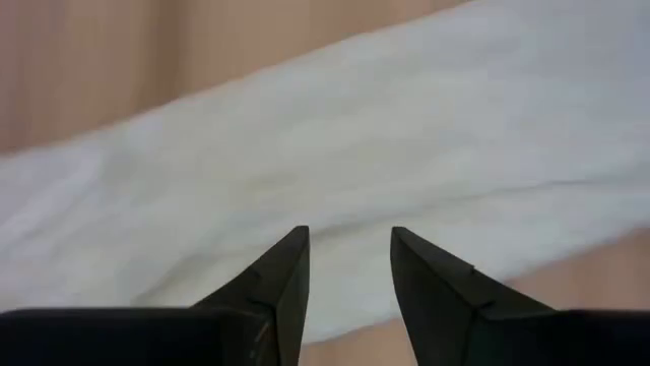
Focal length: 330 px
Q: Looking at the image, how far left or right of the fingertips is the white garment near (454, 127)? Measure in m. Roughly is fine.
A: 0.08 meters to the right
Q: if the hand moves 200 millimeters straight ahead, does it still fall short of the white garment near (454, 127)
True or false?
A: false
